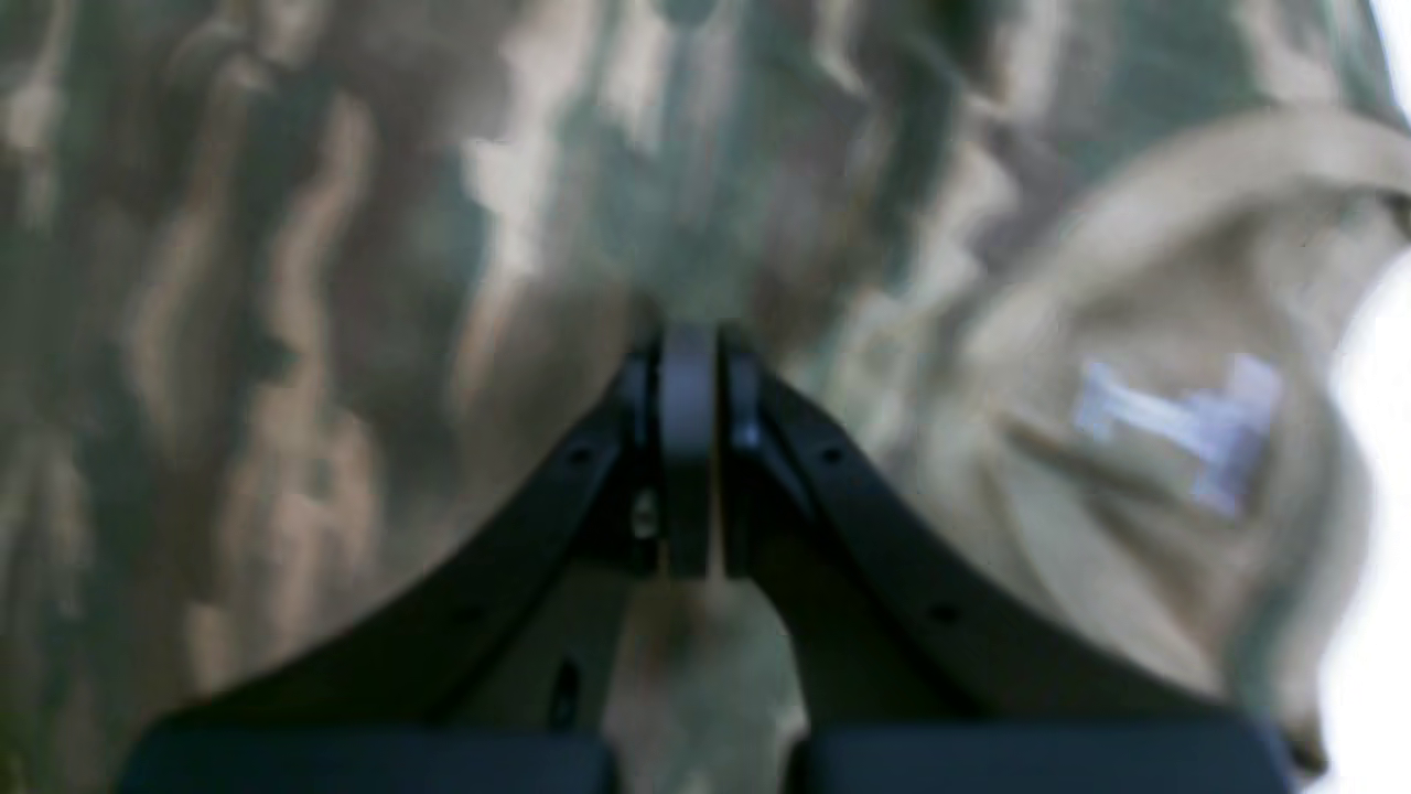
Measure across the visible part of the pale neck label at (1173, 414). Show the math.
Physical size ≈ 5.3 cm
Endpoints: (1083, 384), (1266, 445)
Size in pixels = √((1266 − 1083)² + (445 − 384)²) = 193 px
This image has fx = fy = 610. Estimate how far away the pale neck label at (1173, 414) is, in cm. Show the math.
Distance = focal length × physical size / size in pixels = 610 × 5.3 / 193 = 16.8 cm
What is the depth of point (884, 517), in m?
0.070
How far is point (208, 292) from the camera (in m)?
0.151
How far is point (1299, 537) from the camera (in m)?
0.157
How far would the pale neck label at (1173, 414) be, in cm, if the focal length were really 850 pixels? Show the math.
Distance = focal length × physical size / size in pixels = 850 × 5.3 / 193 = 23.3 cm
